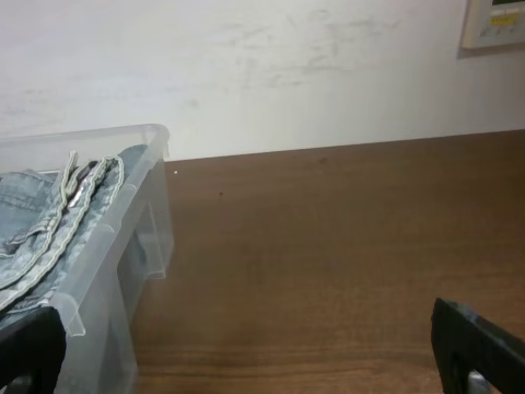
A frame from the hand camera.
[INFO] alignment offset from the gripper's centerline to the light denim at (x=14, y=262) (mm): left by 146, then down by 67
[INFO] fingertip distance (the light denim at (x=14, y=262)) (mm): 203
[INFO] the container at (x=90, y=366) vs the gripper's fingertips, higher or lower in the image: lower
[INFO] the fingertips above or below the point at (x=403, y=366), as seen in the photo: above
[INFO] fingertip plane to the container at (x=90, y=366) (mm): 70
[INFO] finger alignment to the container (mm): left by 81, then down by 101
